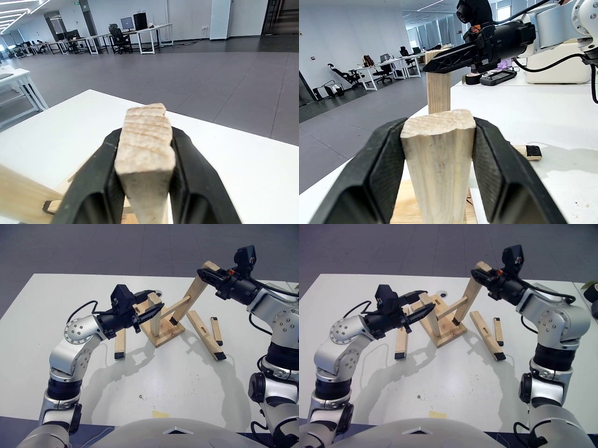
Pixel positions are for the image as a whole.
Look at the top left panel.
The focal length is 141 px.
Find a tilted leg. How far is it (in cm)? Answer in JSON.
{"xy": [145, 140], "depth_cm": 6.9}
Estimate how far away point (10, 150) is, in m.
0.477
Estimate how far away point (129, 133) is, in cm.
7.4
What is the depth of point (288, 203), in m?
0.227
